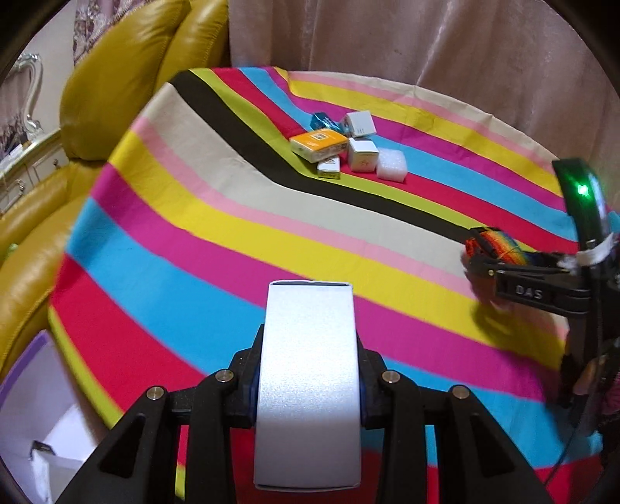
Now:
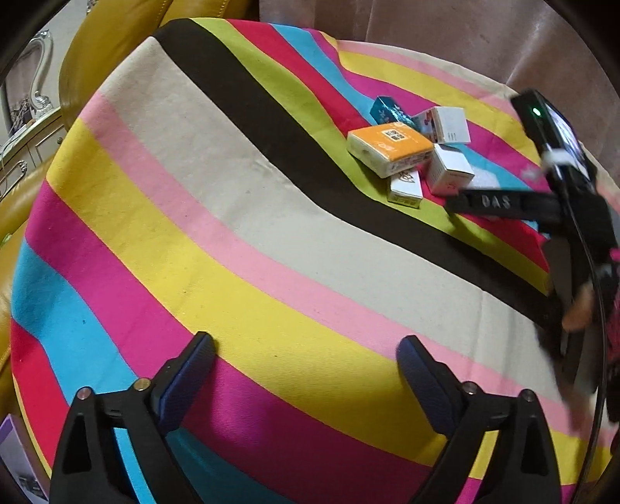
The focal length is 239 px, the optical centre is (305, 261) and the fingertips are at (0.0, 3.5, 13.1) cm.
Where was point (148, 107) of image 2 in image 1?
[173, 128]
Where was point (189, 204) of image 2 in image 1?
[200, 183]
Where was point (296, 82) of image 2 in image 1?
[256, 110]
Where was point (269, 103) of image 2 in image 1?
[240, 124]
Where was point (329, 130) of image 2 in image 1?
[278, 139]
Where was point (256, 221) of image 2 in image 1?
[238, 191]
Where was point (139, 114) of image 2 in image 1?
[168, 132]
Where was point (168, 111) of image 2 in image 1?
[184, 130]
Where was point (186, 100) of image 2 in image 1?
[193, 124]
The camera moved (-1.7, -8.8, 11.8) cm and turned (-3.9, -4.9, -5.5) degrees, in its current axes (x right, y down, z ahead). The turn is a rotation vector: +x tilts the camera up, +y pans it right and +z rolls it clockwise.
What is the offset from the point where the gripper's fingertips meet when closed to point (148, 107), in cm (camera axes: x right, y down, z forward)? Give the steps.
Match in image 1: (173, 128)
Lens distortion: large, but it has little effect on this depth
Without the rotation = (173, 128) rotated by (3.9, 4.9, 5.5) degrees = (208, 101)
Disparity in x = 208 - 148 = 60 px
Pixels from centre = 208 - 305 = -97 px
Depth = (focal length * move right - pixels from centre * move ahead) / disparity = (239 * (-1.7) - (-97) * 11.8) / 60 = (-406.3 - (-1144.6)) / 60 = 738.3 / 60 = 12.3 cm
Right of the camera: about -11.9 cm
Down from the camera: about -11.7 cm
Offset = (right, down, depth) - fingertips = (-11.9, -11.7, 12.3) - (0.0, 3.5, 13.1) = (-11.9, -15.2, -0.8) cm
Between the fingers? no
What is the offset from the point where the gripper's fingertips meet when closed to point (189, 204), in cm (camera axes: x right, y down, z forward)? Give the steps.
Match in image 1: (200, 183)
Lens distortion: too large to triangulate
Estimated depth: about 15.2 cm
Right of the camera: about -8.2 cm
Down from the camera: about -4.0 cm
Offset = (right, down, depth) - fingertips = (-8.2, -4.0, 15.2) - (0.0, 3.5, 13.1) = (-8.2, -7.5, 2.1) cm
Between the fingers? no
